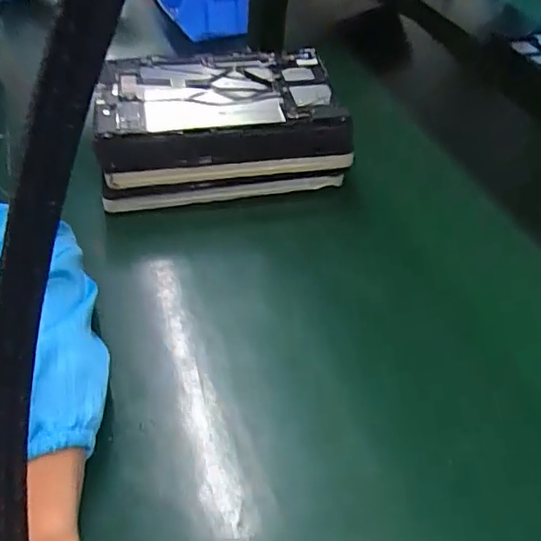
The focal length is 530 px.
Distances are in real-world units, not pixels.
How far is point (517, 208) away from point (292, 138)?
794 mm

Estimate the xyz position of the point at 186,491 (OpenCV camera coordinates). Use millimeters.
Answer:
(-55, 145, 350)

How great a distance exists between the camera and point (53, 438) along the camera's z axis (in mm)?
304

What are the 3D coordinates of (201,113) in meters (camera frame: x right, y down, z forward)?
(-0.069, -0.157, 0.534)

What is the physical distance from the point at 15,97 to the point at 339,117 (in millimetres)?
600

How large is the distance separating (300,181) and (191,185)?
0.367ft

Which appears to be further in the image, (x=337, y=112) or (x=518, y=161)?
(x=518, y=161)

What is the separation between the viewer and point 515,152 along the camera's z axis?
102.0 cm

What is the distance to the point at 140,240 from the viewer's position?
56.1cm

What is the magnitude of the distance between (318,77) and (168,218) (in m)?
0.221

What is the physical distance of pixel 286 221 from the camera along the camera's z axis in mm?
580

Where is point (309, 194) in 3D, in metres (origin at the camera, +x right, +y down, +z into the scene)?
(0.041, -0.081, 0.568)

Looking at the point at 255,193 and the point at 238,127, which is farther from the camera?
the point at 255,193

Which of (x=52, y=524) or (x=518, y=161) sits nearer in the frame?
(x=52, y=524)

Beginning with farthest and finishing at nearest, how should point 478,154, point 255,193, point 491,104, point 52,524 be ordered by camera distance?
point 478,154 → point 491,104 → point 255,193 → point 52,524

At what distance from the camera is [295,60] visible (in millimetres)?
585

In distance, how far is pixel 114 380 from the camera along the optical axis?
41.1 cm

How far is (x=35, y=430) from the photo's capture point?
11.94 inches

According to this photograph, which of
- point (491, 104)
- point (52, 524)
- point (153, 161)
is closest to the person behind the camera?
point (52, 524)

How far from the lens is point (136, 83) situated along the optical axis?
54.2 centimetres

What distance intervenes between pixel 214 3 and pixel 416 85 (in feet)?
1.189

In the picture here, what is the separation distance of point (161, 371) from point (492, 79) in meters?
0.766

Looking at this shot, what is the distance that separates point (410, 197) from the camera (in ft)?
1.917
